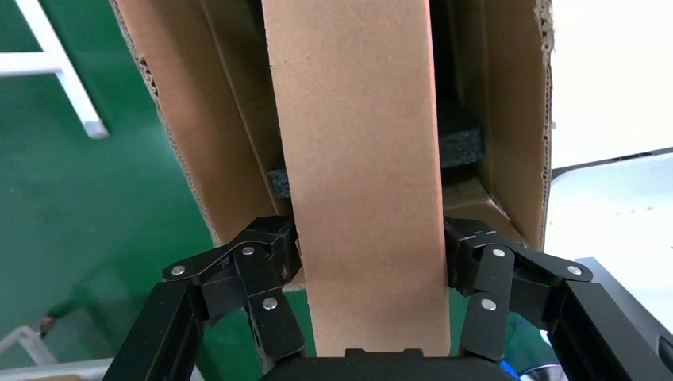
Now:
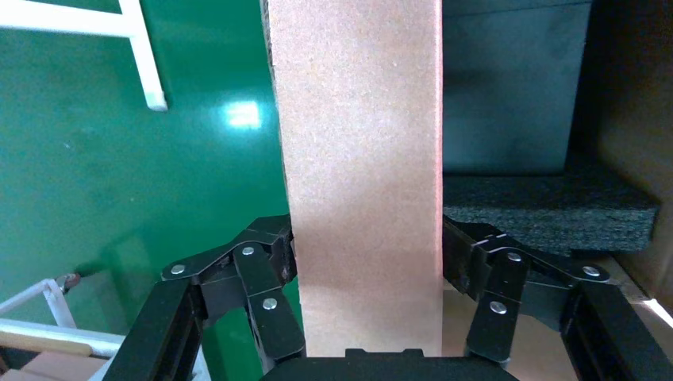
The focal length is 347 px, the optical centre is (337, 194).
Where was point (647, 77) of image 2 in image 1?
[461, 34]
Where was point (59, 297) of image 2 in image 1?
[38, 342]
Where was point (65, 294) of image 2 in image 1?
[43, 338]
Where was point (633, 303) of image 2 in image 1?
[483, 205]
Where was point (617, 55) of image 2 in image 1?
[448, 20]
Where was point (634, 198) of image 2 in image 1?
[468, 125]
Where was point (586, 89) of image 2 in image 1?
[442, 50]
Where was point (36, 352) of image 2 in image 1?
out of view
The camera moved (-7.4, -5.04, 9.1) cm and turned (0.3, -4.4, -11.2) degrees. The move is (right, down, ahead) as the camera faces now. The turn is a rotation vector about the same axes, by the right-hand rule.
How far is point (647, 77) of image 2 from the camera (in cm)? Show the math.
Same point in image 1: (461, 34)
Lens distortion: small
With the camera's turn undone = (461, 34) rotated by (-0.3, 4.4, 11.2) degrees = (521, 61)
Parallax in x = 521 − 647 = -126 px
Pixels from centre = 521 − 337 = 184 px
Depth = (focal length × move right − pixels from centre × move ahead) ÷ parallax = (347 × (-7.4) − 184 × 9.1) ÷ (-126) = (-2567.8 − 1674.4) ÷ (-126) = -4242.2 ÷ (-126) = 33.7 cm
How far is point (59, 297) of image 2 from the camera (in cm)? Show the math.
Same point in image 1: (38, 342)
Lens distortion: small
With the camera's turn undone = (38, 342) rotated by (-0.3, 4.4, 11.2) degrees = (60, 280)
Parallax in y = 280 − 297 = -17 px
Pixels from centre = 280 − 194 = 86 px
Depth = (focal length × move down − pixels from centre × move ahead) ÷ parallax = (347 × (-5.04) − 86 × 9.1) ÷ (-17) = (-1748.88 − 782.6) ÷ (-17) = -2531.48 ÷ (-17) = 148.9 cm
